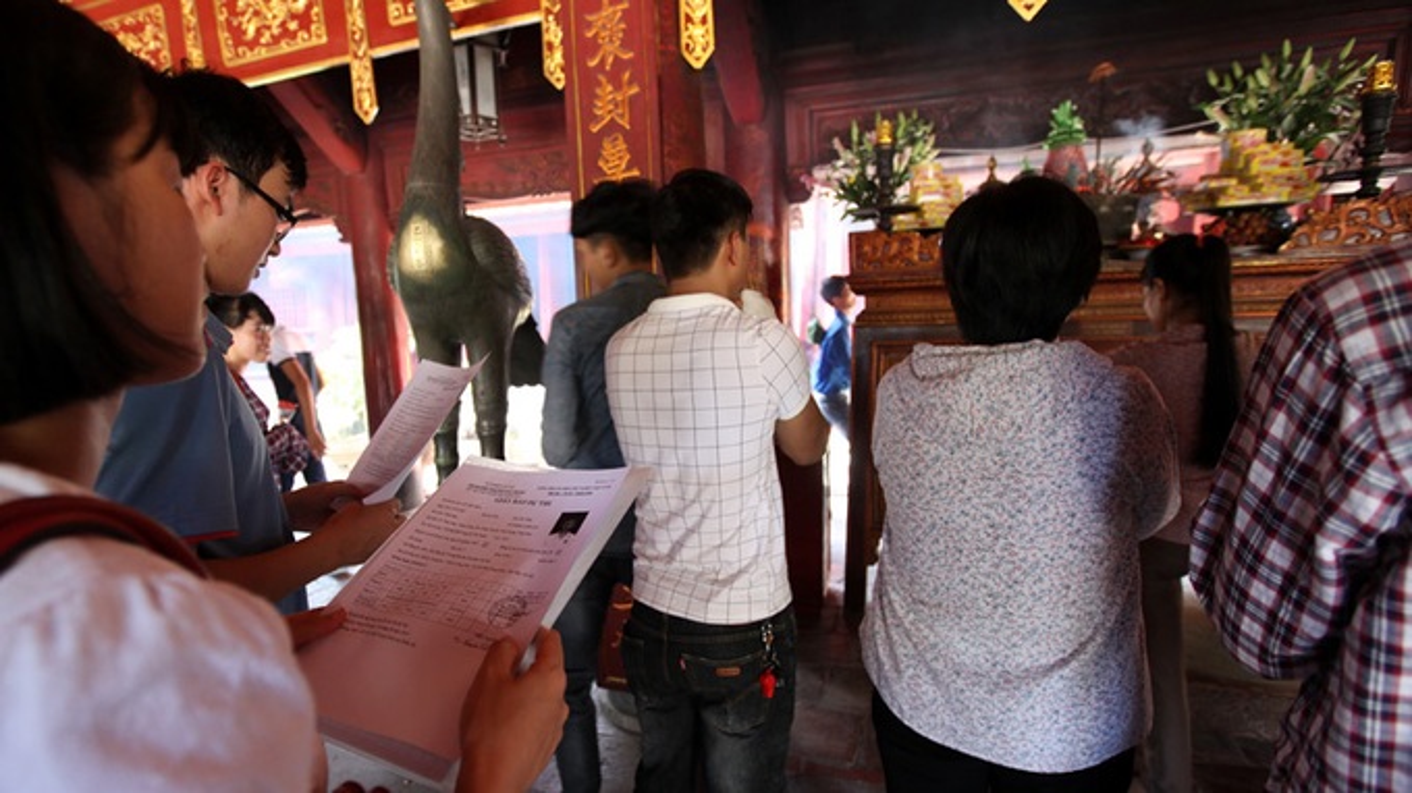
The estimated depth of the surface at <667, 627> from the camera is 180.3 cm.
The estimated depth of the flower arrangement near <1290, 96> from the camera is 283.0 cm.
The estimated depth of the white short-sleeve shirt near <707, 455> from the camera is 175.5 cm.
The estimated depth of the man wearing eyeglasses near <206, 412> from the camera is 132.9 cm.
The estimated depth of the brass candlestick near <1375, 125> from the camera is 268.3 cm.
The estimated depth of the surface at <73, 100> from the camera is 77.5 cm.
